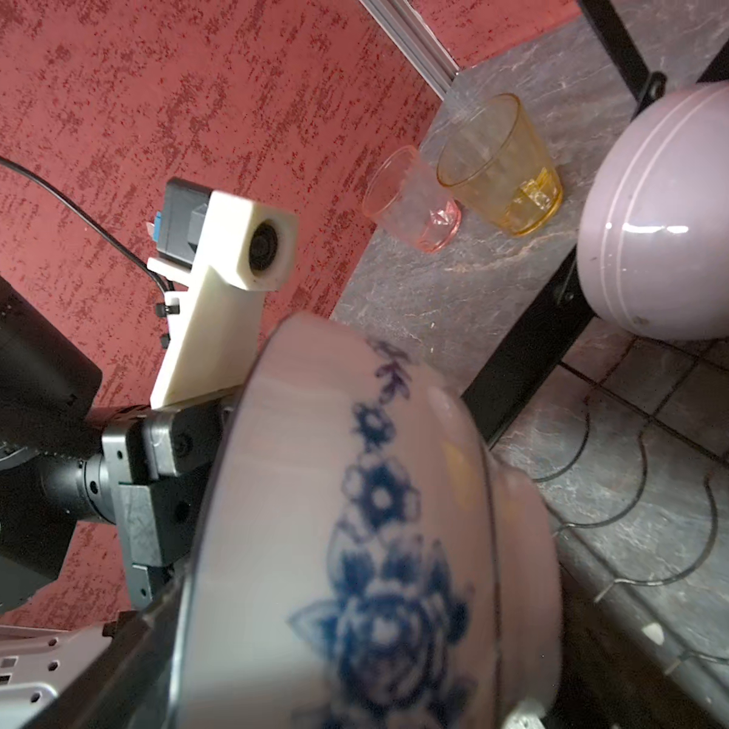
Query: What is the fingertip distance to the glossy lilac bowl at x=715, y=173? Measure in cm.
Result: 19.0
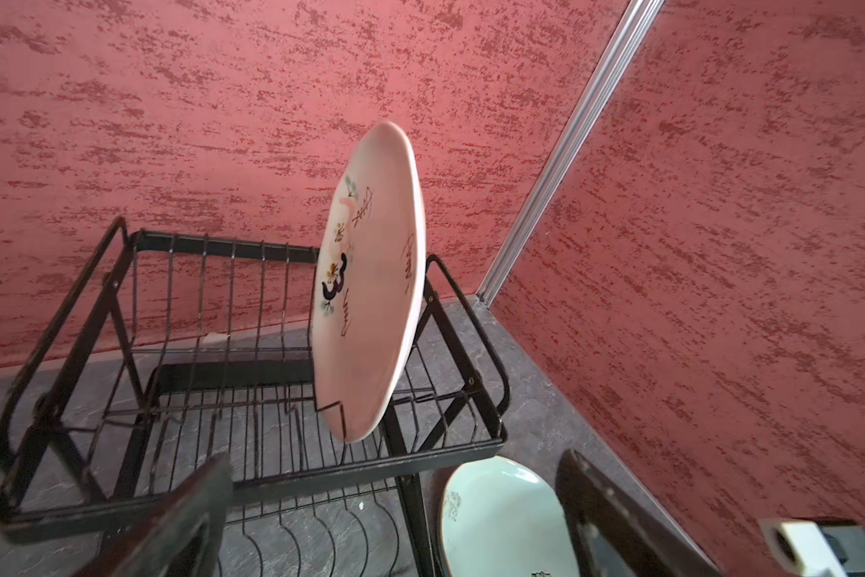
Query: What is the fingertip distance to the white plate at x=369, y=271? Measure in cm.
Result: 15.5
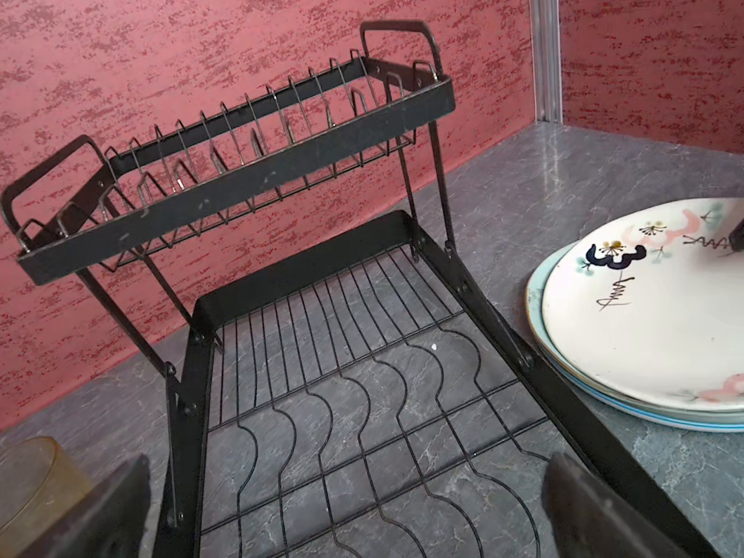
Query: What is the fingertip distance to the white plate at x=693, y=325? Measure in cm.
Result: 36.0
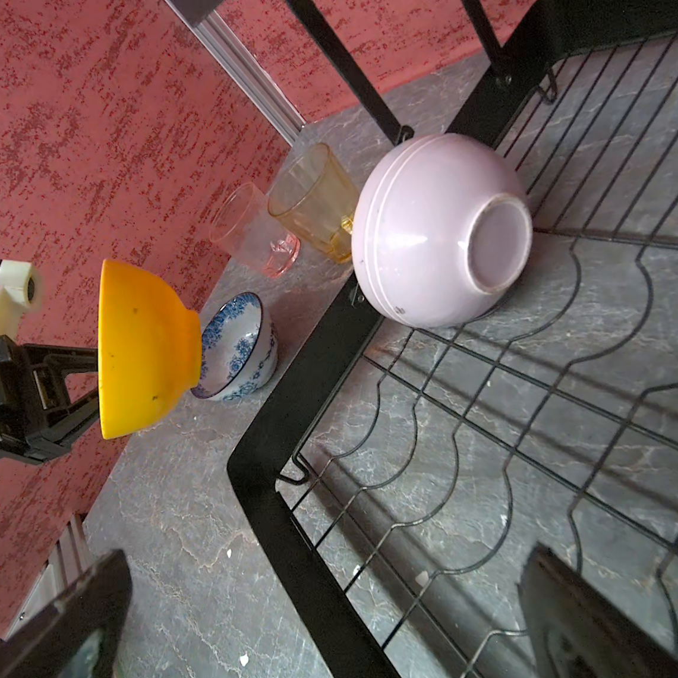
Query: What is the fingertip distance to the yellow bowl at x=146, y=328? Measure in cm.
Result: 19.5
